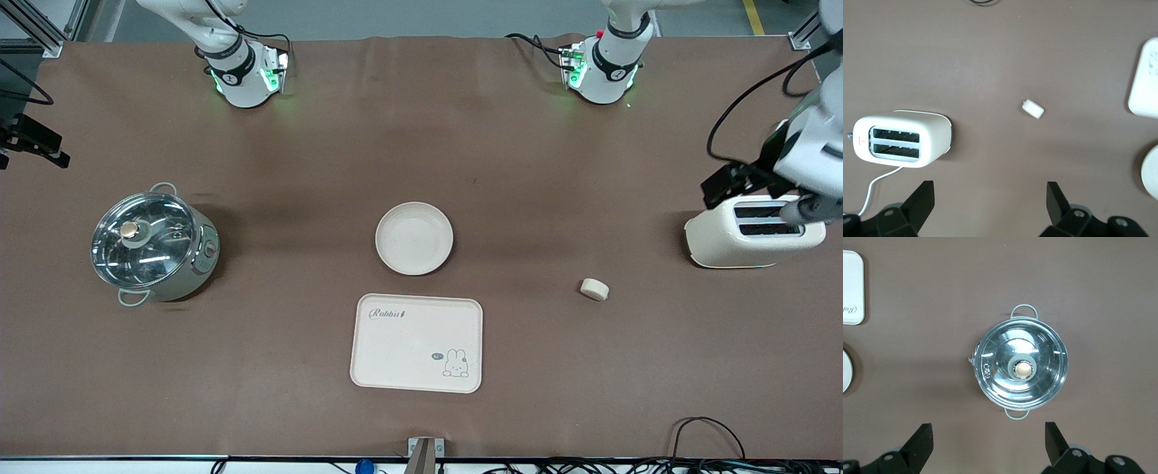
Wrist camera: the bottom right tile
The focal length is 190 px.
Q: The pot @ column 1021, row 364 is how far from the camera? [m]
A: 0.439 metres
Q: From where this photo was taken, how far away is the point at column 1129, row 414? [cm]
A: 64.4 centimetres
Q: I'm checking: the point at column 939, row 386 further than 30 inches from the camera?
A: No
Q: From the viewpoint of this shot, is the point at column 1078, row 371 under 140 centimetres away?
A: Yes
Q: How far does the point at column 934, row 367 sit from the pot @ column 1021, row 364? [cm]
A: 32.5 centimetres
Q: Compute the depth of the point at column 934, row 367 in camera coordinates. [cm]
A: 62.5 centimetres
